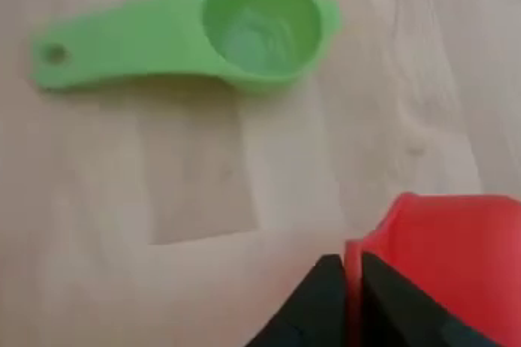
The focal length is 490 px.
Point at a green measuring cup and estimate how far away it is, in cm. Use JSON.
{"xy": [239, 27], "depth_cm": 22.8}
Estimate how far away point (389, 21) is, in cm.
28.4
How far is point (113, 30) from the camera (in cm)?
20.1
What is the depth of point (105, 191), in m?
0.201
